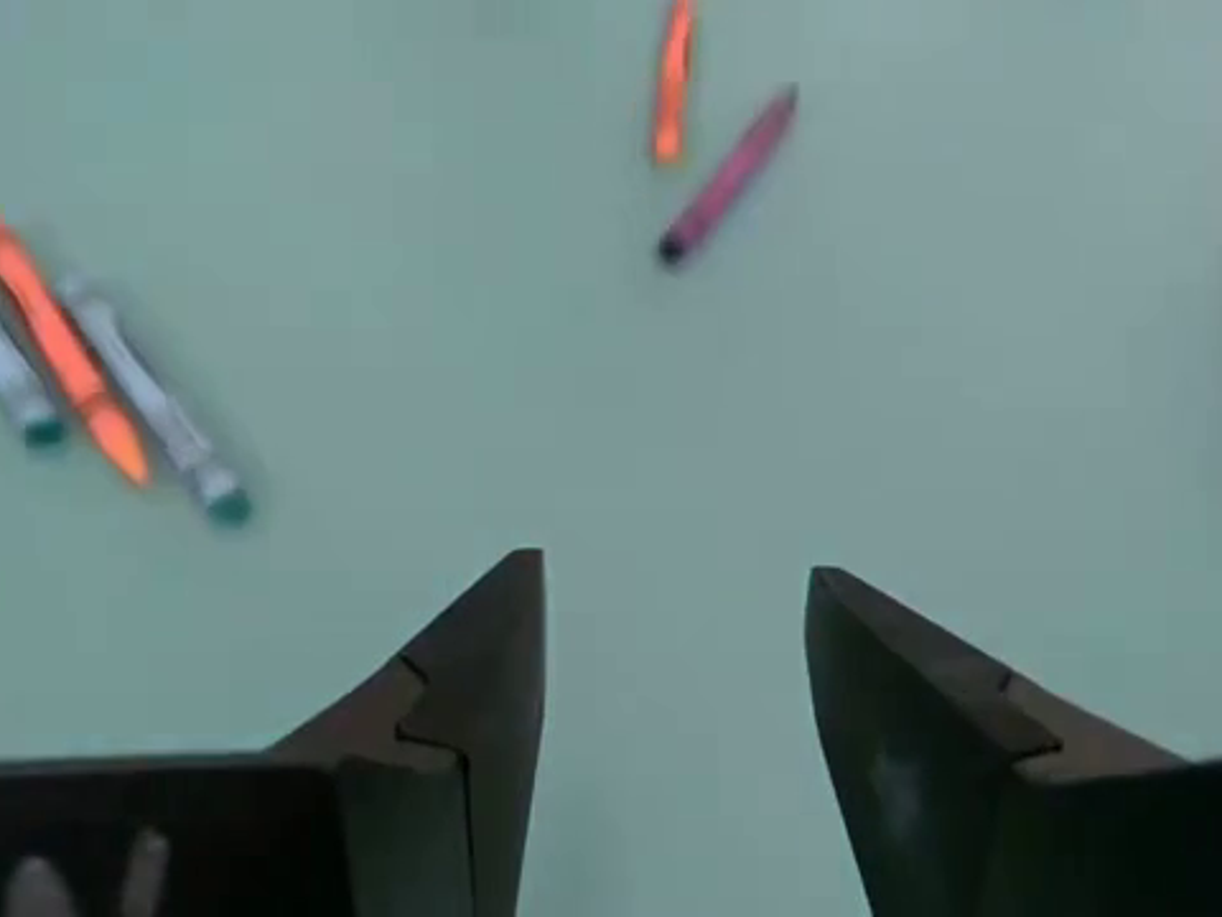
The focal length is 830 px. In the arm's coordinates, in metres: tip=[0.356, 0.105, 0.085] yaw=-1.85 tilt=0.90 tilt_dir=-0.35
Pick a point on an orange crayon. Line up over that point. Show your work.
Orange crayon: pixel (3, 253)
Spot straight below the gripper: (624, 735)
Offset right in the image ≈ -0.158 m
Offset up in the image ≈ 0.110 m
Image right, in the arm's axes = (cos(yaw), sin(yaw)) = (cos(-1.85), sin(-1.85)) = (-0.276, -0.961)
Image up, in the arm's axes = (-sin(yaw), cos(yaw)) = (0.961, -0.276)
Move = offset right × image right + offset up × image up = -0.158 × (-0.276, -0.961) + 0.110 × (0.961, -0.276) = (0.149, 0.121) m
Goal = tip + move = (0.356, 0.105) + (0.149, 0.121) = (0.505, 0.226) m
Distance to move = √(0.149² + 0.121²) = 0.192 m
Already lined up (within 0.02 m)? 0.192 ≥ 0.02, so no
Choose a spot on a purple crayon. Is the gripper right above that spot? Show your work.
Purple crayon: pixel (693, 225)
Spot straight below the gripper: (624, 735)
Offset right in the image ≈ 0.021 m
Offset up in the image ≈ 0.145 m
Image right, in the arm's axes = (cos(yaw), sin(yaw)) = (cos(-1.85), sin(-1.85)) = (-0.276, -0.961)
Image up, in the arm's axes = (-sin(yaw), cos(yaw)) = (0.961, -0.276)
Move = offset right × image right + offset up × image up = 0.021 × (-0.276, -0.961) + 0.145 × (0.961, -0.276) = (0.134, -0.060) m
Goal = tip + move = (0.356, 0.105) + (0.134, -0.060) = (0.490, 0.045) m
Distance to move = √(0.134² + (-0.060)²) = 0.147 m
Lined up (within 0.02 m)? 0.147 ≥ 0.02, so no
